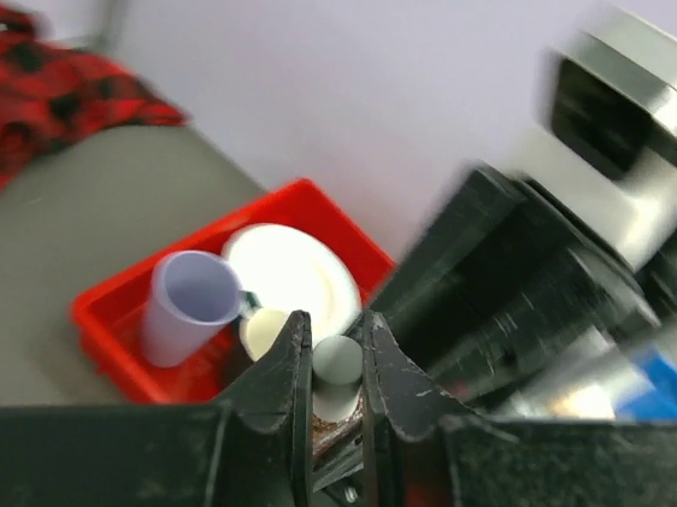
Question: Now determine: pixel [280, 477] or pixel [569, 23], which is farther from the camera? Answer in JSON.
Answer: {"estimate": "pixel [569, 23]"}

Question: Depth of pixel [89, 216] from the viewer in centimetres? Answer in JSON.
Answer: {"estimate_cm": 60.2}

Question: Give me the range from the camera to pixel [577, 243]. I need it in centimetres. Answer in JSON.
Answer: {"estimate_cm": 15.8}

Question: Roughly how far is pixel [569, 23] from pixel [389, 263] in the actual scene in centimetres? Answer in JSON.
Answer: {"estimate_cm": 40.0}

Question: Range to pixel [389, 263] in centimetres? Answer in JSON.
Answer: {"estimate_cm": 75.4}

Question: Who's closer to the camera, pixel [325, 312] or pixel [183, 370]? Answer in JSON.
Answer: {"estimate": "pixel [183, 370]"}

